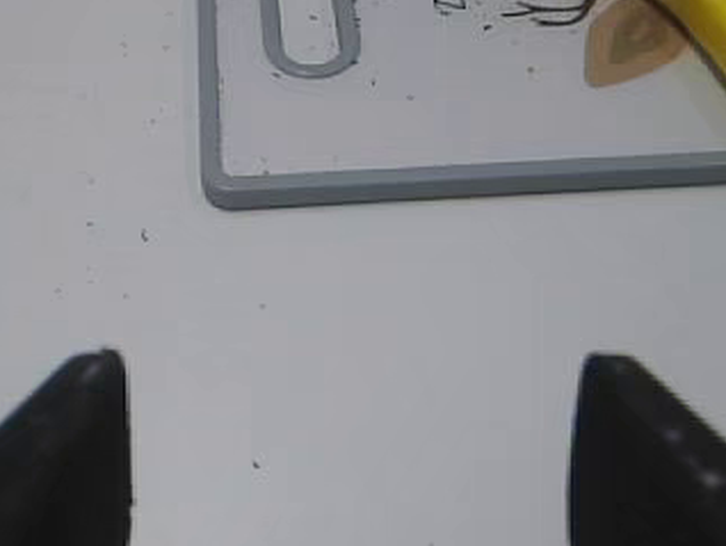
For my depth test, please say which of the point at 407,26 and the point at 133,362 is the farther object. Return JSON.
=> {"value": "point at 407,26"}
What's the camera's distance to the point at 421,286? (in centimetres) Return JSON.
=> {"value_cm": 40.3}
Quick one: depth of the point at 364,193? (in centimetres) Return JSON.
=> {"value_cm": 42.1}
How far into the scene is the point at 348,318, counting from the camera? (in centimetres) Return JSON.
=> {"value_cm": 39.4}
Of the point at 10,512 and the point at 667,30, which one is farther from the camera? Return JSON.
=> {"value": "point at 667,30"}
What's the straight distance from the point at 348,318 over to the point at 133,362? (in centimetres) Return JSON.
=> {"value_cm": 7.4}
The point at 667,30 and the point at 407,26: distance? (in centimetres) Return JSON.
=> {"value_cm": 11.1}
